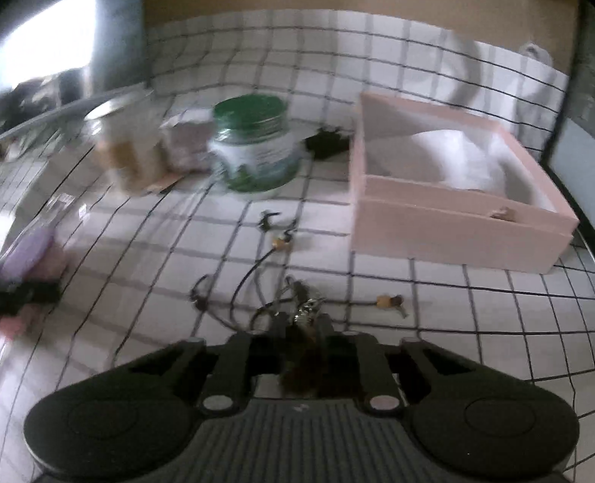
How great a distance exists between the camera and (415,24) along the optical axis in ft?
0.841

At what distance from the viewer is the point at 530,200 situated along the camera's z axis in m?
0.218

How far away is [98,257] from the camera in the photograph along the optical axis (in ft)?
0.623

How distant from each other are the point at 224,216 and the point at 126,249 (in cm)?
8.6

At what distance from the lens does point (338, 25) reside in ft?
0.972

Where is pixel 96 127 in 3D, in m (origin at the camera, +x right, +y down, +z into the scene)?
(-0.197, -0.113, 0.211)

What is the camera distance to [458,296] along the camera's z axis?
176 millimetres

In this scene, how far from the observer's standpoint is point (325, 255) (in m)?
0.201

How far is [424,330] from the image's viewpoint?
0.515ft

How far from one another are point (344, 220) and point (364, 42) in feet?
0.860

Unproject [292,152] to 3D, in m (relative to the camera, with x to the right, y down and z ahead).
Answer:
(-0.004, -0.079, 0.245)

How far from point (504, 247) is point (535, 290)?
0.059m

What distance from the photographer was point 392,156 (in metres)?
0.293

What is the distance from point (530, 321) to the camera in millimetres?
157

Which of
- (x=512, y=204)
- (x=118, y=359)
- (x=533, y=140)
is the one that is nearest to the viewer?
(x=118, y=359)

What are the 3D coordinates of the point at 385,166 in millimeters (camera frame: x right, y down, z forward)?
(93, -80, 286)

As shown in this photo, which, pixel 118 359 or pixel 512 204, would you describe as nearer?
pixel 118 359

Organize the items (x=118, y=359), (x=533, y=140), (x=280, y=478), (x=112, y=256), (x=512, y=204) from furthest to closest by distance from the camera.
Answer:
(x=533, y=140), (x=112, y=256), (x=512, y=204), (x=118, y=359), (x=280, y=478)

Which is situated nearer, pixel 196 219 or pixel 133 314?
pixel 133 314

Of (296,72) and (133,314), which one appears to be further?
(296,72)

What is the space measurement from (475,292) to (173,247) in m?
0.229

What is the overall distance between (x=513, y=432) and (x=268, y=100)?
24.9 centimetres

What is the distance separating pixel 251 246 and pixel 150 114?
0.605 ft
